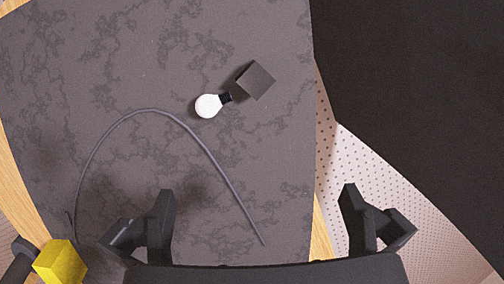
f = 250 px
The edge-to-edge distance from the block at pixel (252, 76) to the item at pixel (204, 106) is 1.2 cm.
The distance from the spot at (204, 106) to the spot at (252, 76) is 5.4 cm.
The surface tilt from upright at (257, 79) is 90 degrees.
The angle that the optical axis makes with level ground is 68 degrees.
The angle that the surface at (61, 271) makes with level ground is 90 degrees.
